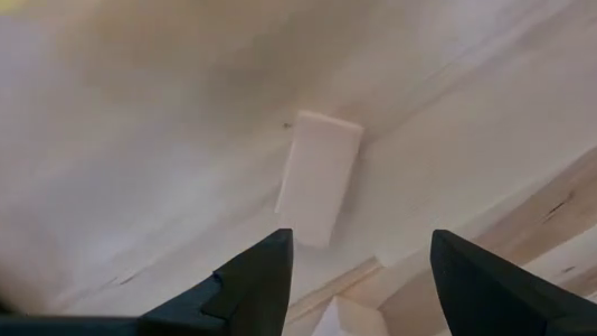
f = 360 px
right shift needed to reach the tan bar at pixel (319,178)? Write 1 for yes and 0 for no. 0
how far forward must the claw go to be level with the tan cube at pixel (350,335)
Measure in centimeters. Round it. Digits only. 4
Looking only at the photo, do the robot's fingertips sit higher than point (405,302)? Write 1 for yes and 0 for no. 1
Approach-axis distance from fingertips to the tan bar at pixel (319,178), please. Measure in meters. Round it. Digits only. 0.07
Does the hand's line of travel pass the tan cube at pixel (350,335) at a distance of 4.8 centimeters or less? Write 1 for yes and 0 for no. 0
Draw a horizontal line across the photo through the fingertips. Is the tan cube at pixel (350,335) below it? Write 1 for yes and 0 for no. 1
